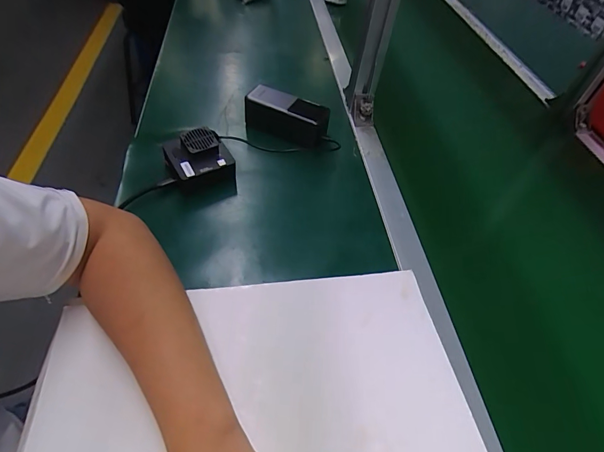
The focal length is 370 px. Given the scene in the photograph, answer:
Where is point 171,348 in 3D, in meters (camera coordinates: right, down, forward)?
(-0.111, 0.103, 0.311)

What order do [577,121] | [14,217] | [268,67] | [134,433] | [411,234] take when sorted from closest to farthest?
[14,217] < [134,433] < [411,234] < [577,121] < [268,67]

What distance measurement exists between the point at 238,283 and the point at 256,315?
4.5cm

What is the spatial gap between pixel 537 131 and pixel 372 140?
1.341 ft

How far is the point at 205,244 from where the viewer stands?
0.454 meters

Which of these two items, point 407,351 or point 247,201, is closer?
point 407,351

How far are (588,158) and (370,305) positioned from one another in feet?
2.124

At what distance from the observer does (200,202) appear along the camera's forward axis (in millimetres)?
493

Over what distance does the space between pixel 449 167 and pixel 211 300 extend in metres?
0.697

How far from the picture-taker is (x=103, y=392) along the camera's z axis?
335 mm

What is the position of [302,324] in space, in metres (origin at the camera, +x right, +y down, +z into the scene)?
(0.000, 0.105, 0.389)

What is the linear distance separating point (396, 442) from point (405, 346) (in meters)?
0.090

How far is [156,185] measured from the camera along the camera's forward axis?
0.480 meters

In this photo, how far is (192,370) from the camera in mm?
312

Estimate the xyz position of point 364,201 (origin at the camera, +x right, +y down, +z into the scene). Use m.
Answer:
(0.087, -0.034, 0.509)

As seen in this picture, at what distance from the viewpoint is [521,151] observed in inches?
31.80

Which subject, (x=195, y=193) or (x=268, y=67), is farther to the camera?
(x=268, y=67)

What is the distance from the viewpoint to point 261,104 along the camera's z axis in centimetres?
56.3

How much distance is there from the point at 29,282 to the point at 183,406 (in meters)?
0.160

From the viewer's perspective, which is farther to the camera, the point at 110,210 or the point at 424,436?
the point at 110,210

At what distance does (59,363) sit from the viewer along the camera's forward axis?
34.1cm

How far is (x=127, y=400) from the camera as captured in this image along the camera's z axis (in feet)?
1.098

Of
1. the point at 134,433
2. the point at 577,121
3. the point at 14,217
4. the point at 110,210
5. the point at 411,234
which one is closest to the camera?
the point at 14,217
